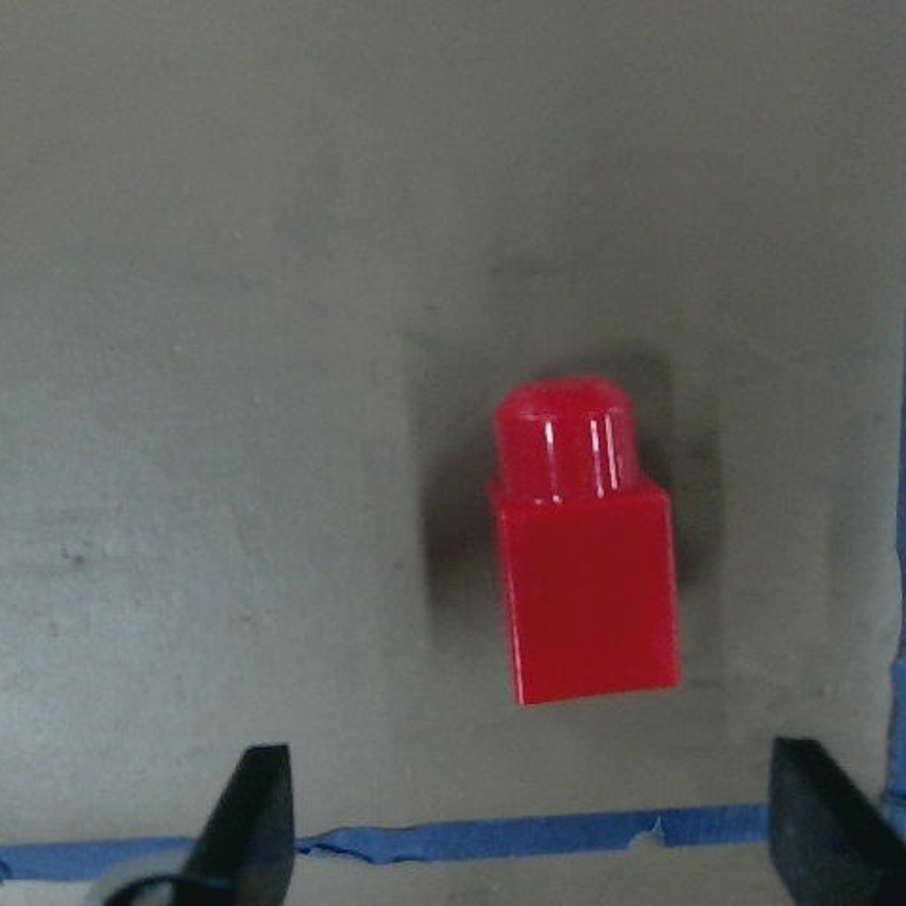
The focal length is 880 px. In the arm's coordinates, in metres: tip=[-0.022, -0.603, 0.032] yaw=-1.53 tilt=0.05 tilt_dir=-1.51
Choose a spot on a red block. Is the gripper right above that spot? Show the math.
Red block: at (582, 518)
Going straight down, the gripper lands at: (508, 694)
Offset right in the picture ≈ 0.011 m
Offset up in the picture ≈ 0.047 m
Picture right, in the arm's axes = (cos(yaw), sin(yaw)) = (cos(-1.53), sin(-1.53)) = (0.041, -0.999)
Picture up, in the arm's axes = (-sin(yaw), cos(yaw)) = (0.999, 0.041)
Move = offset right × picture right + offset up × picture up = 0.011 × (0.041, -0.999) + 0.047 × (0.999, 0.041) = (0.047, -0.009) m
Goal = tip + move = (-0.022, -0.603) + (0.047, -0.009) = (0.025, -0.612) m
Length of the move = √(0.047² + (-0.009)²) = 0.048 m
Lined up (within 0.02 m)? 0.048 ≥ 0.02, so no
